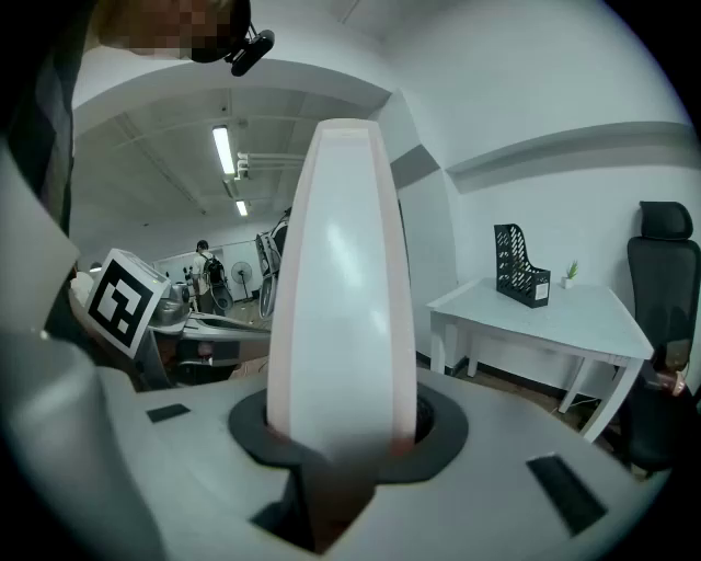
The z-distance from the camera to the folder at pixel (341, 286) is 0.06 metres.
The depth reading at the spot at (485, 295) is 0.63 metres.
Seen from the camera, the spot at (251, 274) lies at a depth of 4.90 metres.
